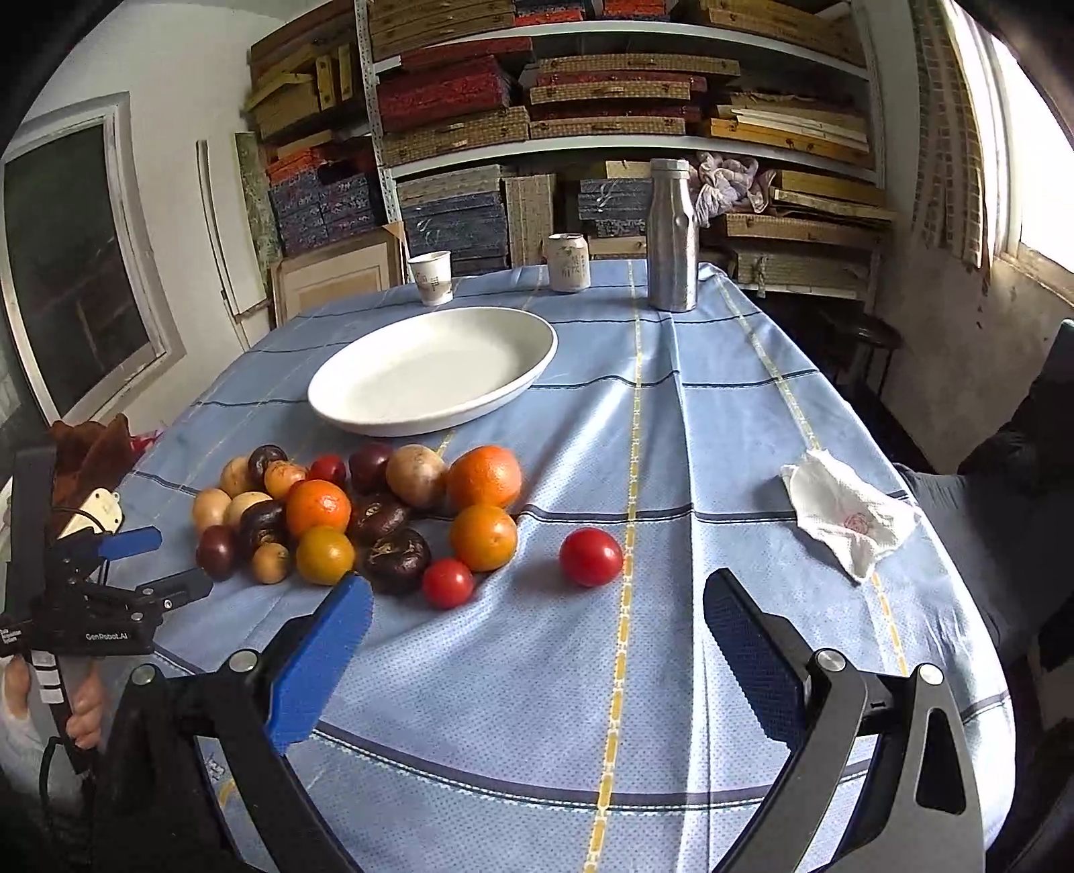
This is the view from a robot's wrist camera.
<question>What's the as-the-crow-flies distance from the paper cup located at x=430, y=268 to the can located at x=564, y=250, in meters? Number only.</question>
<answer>0.217</answer>
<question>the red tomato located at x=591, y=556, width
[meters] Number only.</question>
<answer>0.032</answer>
